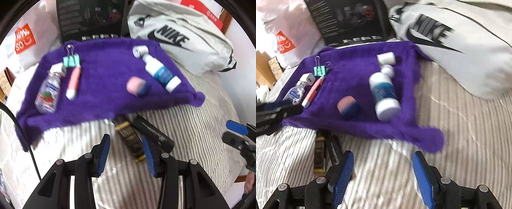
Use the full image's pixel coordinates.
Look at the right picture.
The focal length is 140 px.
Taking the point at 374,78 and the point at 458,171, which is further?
the point at 374,78

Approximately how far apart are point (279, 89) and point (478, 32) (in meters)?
0.566

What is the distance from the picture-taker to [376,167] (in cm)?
17.3

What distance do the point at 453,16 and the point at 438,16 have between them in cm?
3.2

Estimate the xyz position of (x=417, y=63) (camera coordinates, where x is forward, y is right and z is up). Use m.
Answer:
(0.243, 0.062, 0.078)

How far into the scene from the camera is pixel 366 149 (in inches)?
7.54

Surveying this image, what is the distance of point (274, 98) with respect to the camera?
0.359m

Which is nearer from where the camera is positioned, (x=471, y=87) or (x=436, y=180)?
(x=436, y=180)

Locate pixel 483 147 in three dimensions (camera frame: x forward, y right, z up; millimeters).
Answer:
(152, 148, -58)

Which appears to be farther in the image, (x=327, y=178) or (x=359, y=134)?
(x=359, y=134)

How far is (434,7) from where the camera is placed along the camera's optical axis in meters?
0.188

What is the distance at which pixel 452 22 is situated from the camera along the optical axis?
0.538 feet

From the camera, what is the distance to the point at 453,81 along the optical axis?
234 mm

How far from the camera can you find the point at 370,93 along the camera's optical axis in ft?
0.813

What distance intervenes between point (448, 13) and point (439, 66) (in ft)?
0.393

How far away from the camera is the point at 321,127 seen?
0.670 ft

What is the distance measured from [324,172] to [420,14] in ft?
1.070
